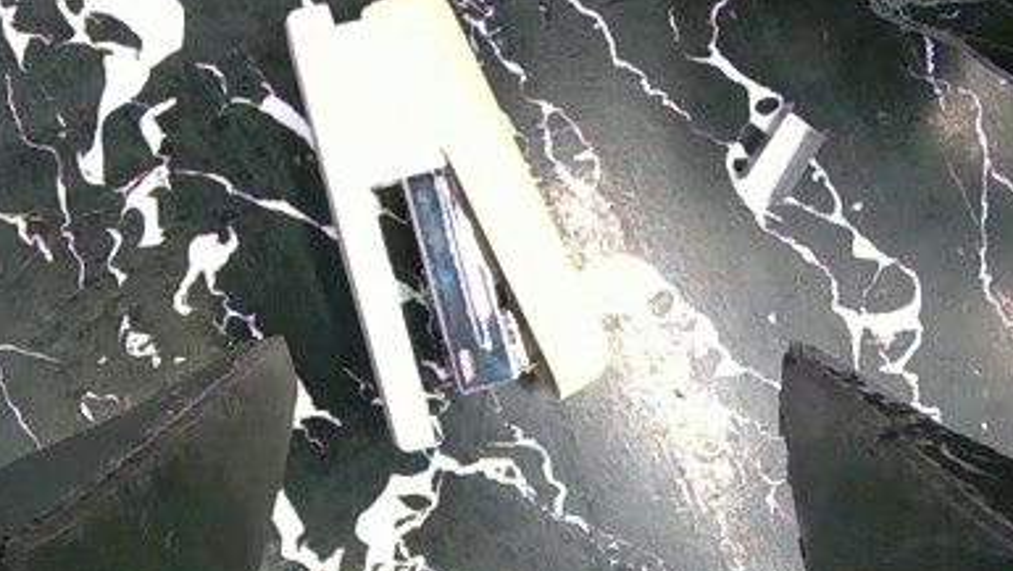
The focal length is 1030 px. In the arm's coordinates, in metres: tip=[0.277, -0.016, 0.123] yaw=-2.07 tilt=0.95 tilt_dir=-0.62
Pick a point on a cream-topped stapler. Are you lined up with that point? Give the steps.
Cream-topped stapler: pixel (401, 109)
Going straight down, the gripper lands at: (463, 348)
Error right in the image ≈ -0.016 m
Error up in the image ≈ 0.054 m
Image right, in the arm's axes = (cos(yaw), sin(yaw)) = (cos(-2.07), sin(-2.07)) = (-0.479, -0.878)
Image up, in the arm's axes = (-sin(yaw), cos(yaw)) = (0.878, -0.479)
Move = error right * image right + error up * image up = -0.016 * (-0.479, -0.878) + 0.054 * (0.878, -0.479) = (0.055, -0.012) m
Target = tip + move = (0.277, -0.016) + (0.055, -0.012) = (0.332, -0.028) m
Distance to move = sqrt(0.055^2 + (-0.012)^2) = 0.056 m
Lined up (within 0.02 m)? 0.056 >= 0.02, so no
